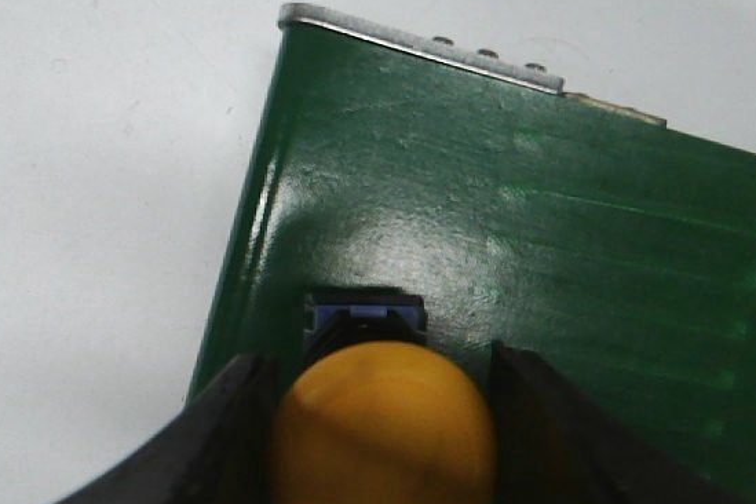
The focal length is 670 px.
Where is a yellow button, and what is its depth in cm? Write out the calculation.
Pixel: (384, 452)
Opposite edges: (270, 458), (495, 458)
Size in the image = 495 − 270 = 225 px
Real size ≈ 3.8 cm
Distance from the camera = focal length × real size ÷ size in the image = 670 × 3.8 ÷ 225 = 11.3 cm
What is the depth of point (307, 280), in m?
0.184
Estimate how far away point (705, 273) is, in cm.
19.4
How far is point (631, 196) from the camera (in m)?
0.192
